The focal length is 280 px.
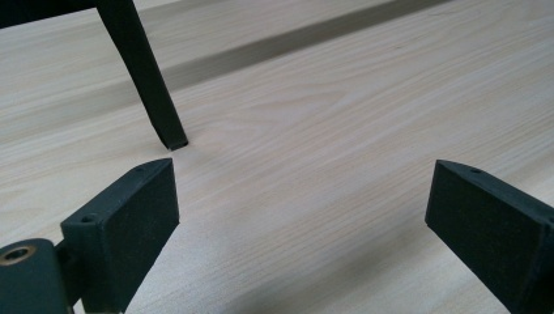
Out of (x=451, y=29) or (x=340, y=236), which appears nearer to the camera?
(x=340, y=236)

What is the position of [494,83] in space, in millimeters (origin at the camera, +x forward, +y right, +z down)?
(218, 169, -58)

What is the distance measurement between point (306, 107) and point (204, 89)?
91 millimetres

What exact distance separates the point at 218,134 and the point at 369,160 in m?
0.104

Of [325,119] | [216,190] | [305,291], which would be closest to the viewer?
[305,291]

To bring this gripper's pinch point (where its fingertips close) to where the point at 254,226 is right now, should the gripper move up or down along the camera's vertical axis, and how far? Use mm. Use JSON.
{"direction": "down", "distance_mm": 29}

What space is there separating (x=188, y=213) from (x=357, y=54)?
0.207 metres

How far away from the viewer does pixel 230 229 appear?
150 mm

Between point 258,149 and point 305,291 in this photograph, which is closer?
point 305,291

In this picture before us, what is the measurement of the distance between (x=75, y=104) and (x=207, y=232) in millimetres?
174

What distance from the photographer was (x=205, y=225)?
15.3 cm

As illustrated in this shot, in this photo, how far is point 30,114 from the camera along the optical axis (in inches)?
8.89

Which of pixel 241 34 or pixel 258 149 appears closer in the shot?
pixel 258 149

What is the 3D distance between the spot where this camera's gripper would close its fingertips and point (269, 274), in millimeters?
53

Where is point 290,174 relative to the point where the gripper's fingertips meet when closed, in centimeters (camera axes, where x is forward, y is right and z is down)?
(5.9, -0.1, 0.3)

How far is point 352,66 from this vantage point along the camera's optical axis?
0.823 ft

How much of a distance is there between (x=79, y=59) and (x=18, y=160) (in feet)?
0.443

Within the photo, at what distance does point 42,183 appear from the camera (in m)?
0.176

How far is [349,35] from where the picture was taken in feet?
0.958

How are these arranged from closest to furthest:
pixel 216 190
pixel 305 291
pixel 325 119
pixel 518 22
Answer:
1. pixel 305 291
2. pixel 216 190
3. pixel 325 119
4. pixel 518 22

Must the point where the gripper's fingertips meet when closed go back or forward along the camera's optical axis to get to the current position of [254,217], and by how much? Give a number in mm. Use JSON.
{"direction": "forward", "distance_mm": 41}

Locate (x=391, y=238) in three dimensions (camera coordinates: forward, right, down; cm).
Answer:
(14.0, 5.7, 4.0)

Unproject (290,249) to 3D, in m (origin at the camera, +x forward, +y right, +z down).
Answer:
(0.141, 0.007, 0.046)

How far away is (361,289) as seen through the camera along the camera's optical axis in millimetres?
126

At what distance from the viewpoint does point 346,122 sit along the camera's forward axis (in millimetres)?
201

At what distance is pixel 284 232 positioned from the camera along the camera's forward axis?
14.7 centimetres
